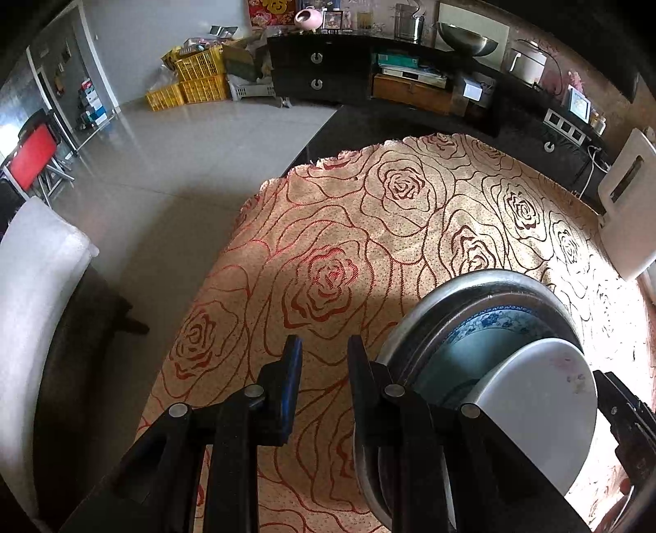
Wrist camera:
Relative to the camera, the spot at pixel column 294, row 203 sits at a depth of 25.1 centimetres.
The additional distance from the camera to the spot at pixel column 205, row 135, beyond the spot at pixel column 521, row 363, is 100.7 centimetres.
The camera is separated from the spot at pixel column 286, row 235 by 23.3 centimetres.
